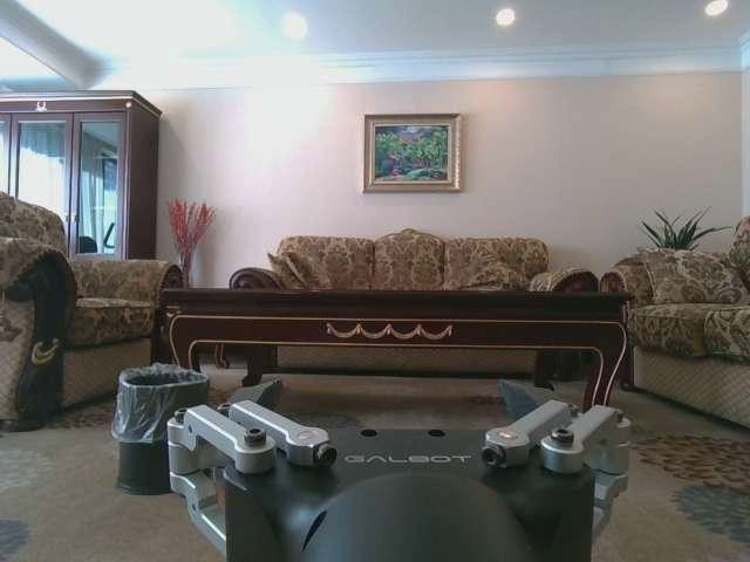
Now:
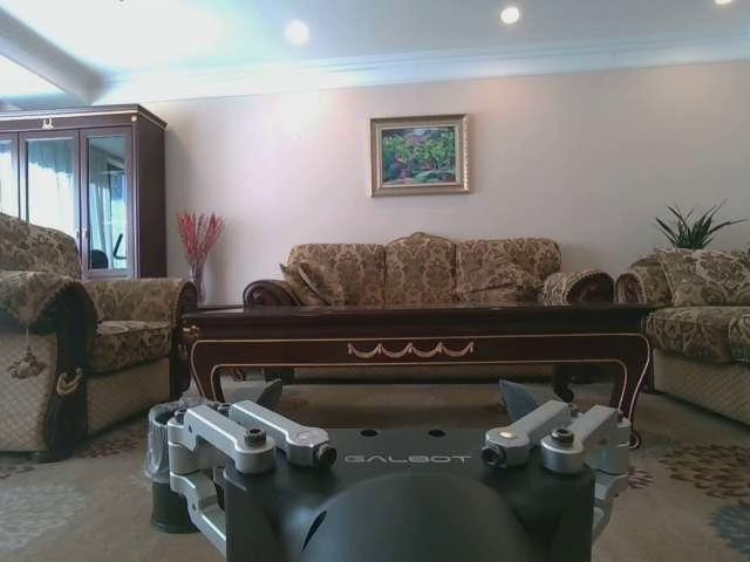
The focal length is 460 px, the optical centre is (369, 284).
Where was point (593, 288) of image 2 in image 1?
[577, 286]
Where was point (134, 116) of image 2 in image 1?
[128, 102]
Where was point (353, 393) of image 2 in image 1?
[335, 383]
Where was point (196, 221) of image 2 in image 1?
[187, 210]
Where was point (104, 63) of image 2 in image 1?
[103, 50]
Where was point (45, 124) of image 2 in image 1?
[38, 107]
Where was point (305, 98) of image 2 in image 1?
[301, 93]
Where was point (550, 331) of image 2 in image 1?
[528, 317]
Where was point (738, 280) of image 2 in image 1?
[719, 279]
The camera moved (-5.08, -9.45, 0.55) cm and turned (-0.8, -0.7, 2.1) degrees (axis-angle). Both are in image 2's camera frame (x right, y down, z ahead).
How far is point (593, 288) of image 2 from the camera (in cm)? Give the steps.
In image 1: (577, 286)
Lens distortion: small
With the camera's turn undone = (577, 286) rotated by (0.8, 0.7, -2.1) degrees = (584, 272)
Parallax in y = 272 − 288 = -16 px
Pixels from centre = 272 − 284 = -12 px
Depth = (focal length × move down − pixels from centre × move ahead) / parallax = (460 × (-9.45) − (-12) × 0.55) / (-16) = (-4347 − (-6.6)) / (-16) = -4340.4 / (-16) = 271.3 cm
